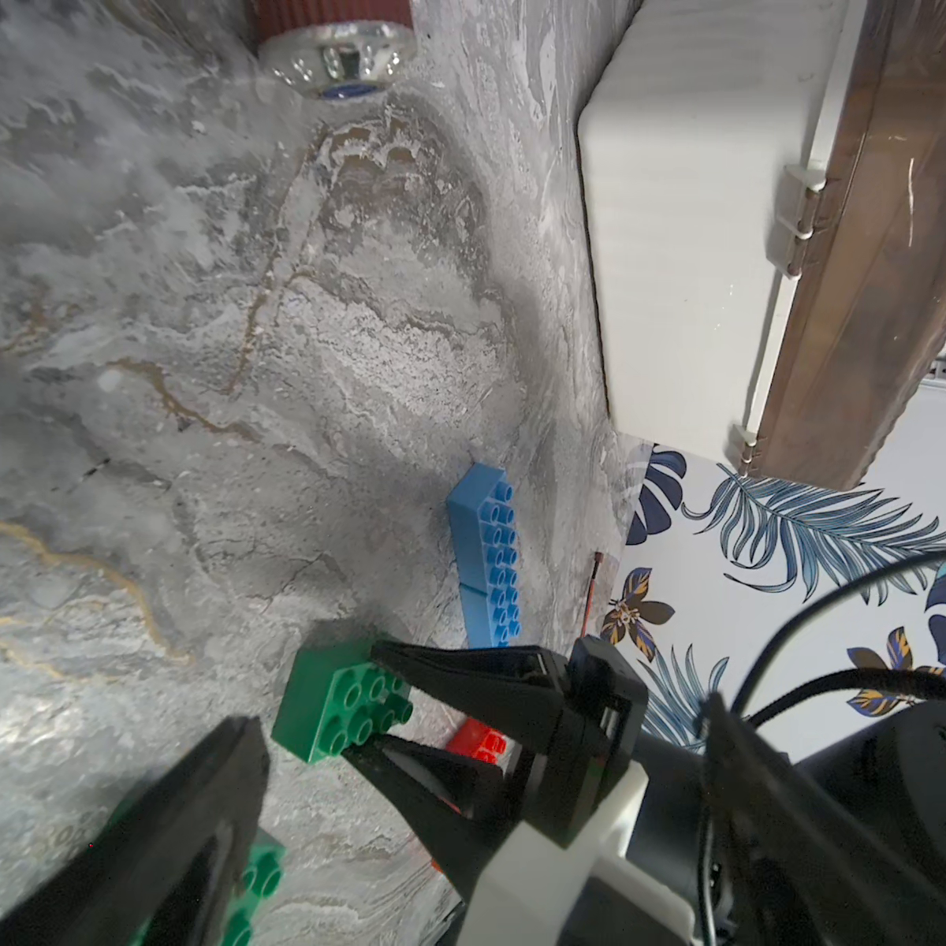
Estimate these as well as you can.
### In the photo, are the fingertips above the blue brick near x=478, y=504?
No.

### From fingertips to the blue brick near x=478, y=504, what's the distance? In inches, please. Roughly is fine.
7 inches.

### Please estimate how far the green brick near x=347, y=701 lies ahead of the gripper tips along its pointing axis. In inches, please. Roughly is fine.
3 inches.

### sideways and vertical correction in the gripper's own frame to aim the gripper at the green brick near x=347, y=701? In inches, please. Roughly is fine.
2 inches to the left; 3 inches down.

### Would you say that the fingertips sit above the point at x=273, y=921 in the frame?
Yes.

